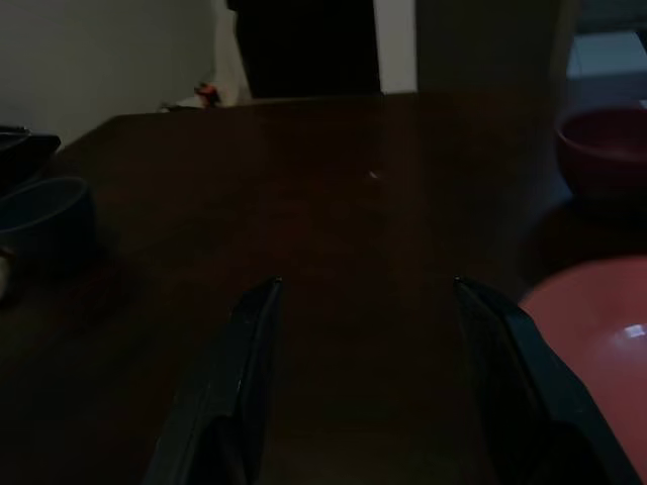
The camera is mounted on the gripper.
### In terms of depth, which comes first from the camera: point (622, 343) or point (410, 245)? Reply in plain English.
Of point (622, 343) and point (410, 245), the lower depth value goes to point (622, 343).

### Please report the distance between the lens and point (129, 354). No need to be exact. Reply in plain English.
In this image, the depth of point (129, 354) is roughly 28 centimeters.

### Tell me the distance from the camera to point (183, 252). No need to be exact. Reply in plain English.
The distance between the camera and point (183, 252) comes out to 38 centimeters.

### Looking at this photo, what's the depth of point (439, 227)? No need to be exact. Reply in plain English.
From where the picture was taken, point (439, 227) is about 34 centimeters away.

### What is the distance between the camera and point (168, 226)? No need to be exact. Reply in plain English.
The camera is separated from point (168, 226) by 42 centimeters.

### Tell me if point (166, 243) is nearer to the camera than 57 centimeters.
yes

### How far from point (166, 243) is point (183, 252)? No need to be exact. Reply in plain English.
The direct distance between point (183, 252) and point (166, 243) works out to 3 centimeters.

